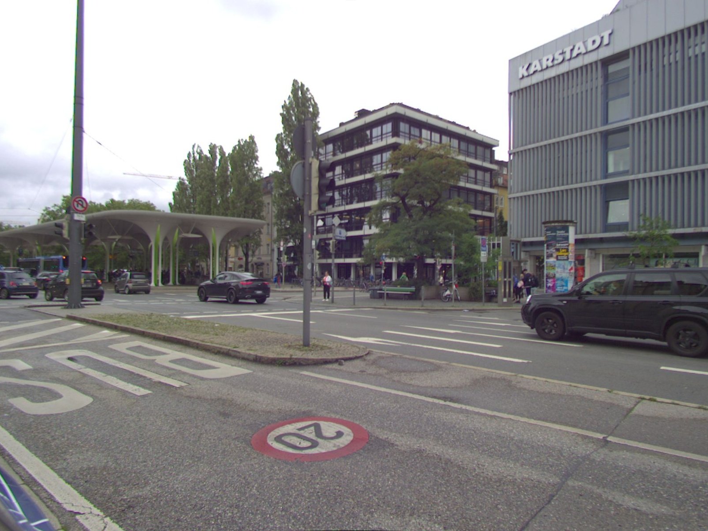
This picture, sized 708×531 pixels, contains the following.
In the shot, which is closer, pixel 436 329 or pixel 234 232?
pixel 436 329

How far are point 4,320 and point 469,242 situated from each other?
1998cm

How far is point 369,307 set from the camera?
66.3ft

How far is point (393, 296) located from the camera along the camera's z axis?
26.5 m

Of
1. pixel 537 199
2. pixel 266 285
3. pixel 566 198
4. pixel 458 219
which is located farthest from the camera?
pixel 537 199

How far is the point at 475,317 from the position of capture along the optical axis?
634 inches

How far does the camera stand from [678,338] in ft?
27.7

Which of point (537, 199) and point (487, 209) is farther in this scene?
point (487, 209)

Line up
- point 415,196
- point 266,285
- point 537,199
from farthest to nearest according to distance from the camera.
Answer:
1. point 537,199
2. point 415,196
3. point 266,285

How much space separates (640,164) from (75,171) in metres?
35.0

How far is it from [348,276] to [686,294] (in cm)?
6030

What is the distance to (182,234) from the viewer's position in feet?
140

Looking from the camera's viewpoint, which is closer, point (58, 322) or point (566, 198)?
point (58, 322)

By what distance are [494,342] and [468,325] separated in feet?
12.3

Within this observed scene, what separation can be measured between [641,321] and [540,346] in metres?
1.94

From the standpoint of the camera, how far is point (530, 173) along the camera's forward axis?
1521 inches

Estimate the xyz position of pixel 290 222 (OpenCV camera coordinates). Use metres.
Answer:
(-8.67, -5.76, 60.95)

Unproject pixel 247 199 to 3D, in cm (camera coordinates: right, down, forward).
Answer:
(-1800, -1081, 7472)

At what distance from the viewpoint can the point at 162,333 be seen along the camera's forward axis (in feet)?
29.7

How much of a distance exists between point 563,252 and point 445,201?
8.20m

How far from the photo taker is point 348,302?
23672 millimetres

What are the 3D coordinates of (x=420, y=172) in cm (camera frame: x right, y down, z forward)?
(366, -494, 2417)

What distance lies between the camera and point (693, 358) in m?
8.03
